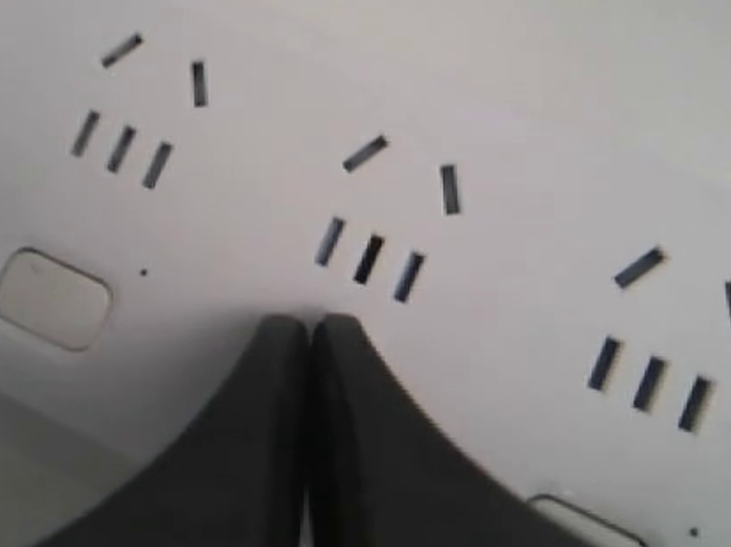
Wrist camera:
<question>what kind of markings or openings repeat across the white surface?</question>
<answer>groups of narrow dark slots</answer>
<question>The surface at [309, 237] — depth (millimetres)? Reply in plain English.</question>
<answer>In this image, the depth of the surface at [309, 237] is roughly 126 mm.</answer>
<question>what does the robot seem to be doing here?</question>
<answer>it seems to be reaching its closed gripper toward a white power strip, maybe to press a switch.</answer>
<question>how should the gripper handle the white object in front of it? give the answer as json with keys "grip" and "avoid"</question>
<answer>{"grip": "hold it by its outer edges with gentle, steady force", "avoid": "poking the fingertips into the openings"}</answer>
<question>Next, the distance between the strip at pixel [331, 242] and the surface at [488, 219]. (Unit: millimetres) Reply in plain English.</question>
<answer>Measured in 3D, the distance from the strip at pixel [331, 242] to the surface at [488, 219] is 23 mm.</answer>
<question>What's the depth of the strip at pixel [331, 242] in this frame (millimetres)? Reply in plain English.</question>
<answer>From where the picture was taken, the strip at pixel [331, 242] is about 126 mm away.</answer>
